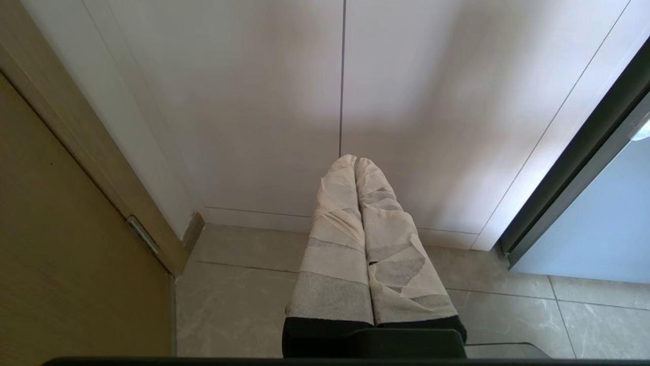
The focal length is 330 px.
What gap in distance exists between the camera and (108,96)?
0.698m

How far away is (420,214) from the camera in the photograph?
1.018 metres

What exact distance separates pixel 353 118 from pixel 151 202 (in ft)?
1.832

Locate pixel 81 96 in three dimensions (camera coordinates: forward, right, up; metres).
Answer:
(0.619, -0.434, 0.161)

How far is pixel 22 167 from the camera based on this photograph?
1.654 feet

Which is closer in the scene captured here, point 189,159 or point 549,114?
point 549,114

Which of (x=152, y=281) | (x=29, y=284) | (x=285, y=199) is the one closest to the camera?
(x=29, y=284)

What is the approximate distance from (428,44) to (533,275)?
0.872 meters

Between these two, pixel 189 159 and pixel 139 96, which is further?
pixel 189 159

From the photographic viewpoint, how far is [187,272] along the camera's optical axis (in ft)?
3.554

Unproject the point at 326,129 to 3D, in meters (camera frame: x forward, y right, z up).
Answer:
(0.814, 0.016, 0.134)

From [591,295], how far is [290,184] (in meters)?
1.002

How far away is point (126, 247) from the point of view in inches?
30.57

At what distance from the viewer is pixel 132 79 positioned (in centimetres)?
75.4

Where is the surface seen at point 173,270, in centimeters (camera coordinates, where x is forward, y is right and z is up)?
(102.7, -44.5, -25.9)

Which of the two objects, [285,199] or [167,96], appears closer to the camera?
[167,96]

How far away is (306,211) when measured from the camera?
1.081 m

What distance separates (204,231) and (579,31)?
1132 millimetres

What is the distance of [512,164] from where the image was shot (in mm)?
826

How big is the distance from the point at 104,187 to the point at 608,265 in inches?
52.75

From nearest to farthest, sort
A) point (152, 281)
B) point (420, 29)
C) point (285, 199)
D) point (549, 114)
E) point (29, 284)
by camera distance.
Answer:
point (29, 284)
point (420, 29)
point (549, 114)
point (152, 281)
point (285, 199)

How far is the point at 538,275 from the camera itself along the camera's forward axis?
108.1cm

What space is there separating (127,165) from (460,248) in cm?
101.6
